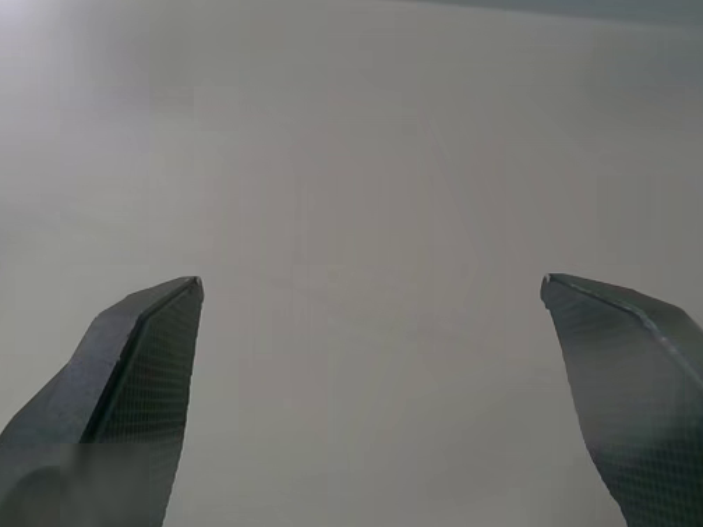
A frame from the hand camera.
- What's the z-distance of pixel x=681, y=417 from the camera?
- It's about 6.9 centimeters away.
- Need depth of pixel x=170, y=439 from the camera.
- It's roughly 7.9 centimeters from the lens.
- What's the additional depth of pixel x=604, y=463 compared with pixel x=56, y=423?
- 2.4 centimeters behind.
- What's the camera depth reading for pixel x=695, y=466?
- It's about 6.7 centimeters away.
- between pixel x=572, y=381 and pixel x=657, y=464 which is further from camera
- Looks like pixel x=572, y=381.
